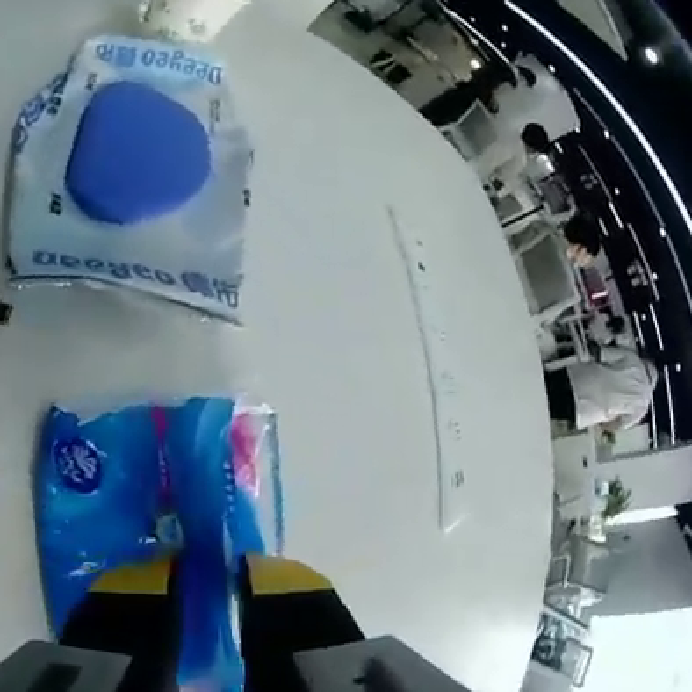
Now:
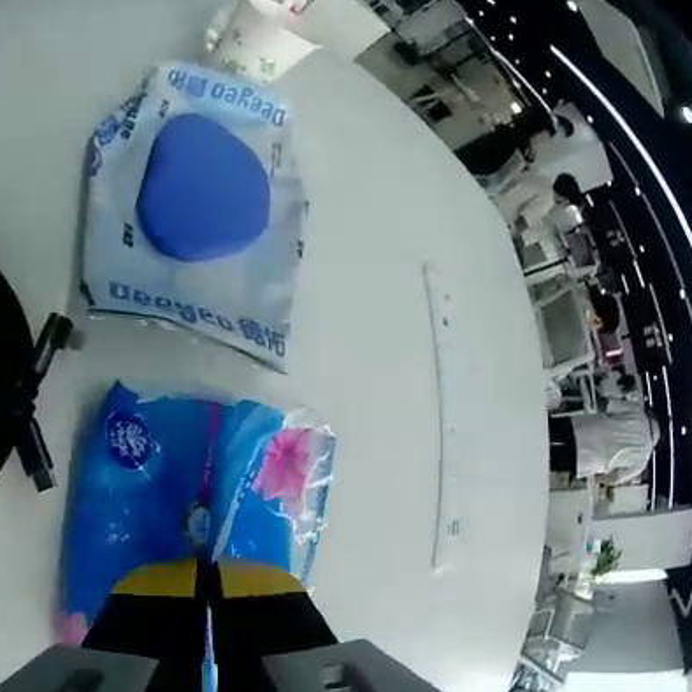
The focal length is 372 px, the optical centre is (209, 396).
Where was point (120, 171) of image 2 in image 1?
[47, 145]
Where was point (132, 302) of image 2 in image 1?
[59, 266]
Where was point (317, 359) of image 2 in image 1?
[279, 312]
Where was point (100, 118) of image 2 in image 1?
[27, 100]
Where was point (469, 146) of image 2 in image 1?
[432, 103]
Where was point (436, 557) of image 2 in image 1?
[442, 515]
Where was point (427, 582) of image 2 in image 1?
[435, 543]
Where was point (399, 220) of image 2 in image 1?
[359, 169]
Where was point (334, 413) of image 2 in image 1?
[306, 368]
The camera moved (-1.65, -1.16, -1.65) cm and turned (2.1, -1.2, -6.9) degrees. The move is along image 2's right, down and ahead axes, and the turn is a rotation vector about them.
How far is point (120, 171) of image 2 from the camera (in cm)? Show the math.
In image 1: (47, 145)
Lens distortion: too large to triangulate
Depth: about 16.5 cm
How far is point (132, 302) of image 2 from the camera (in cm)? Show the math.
In image 1: (59, 266)
Lens distortion: too large to triangulate
Depth: about 14.3 cm
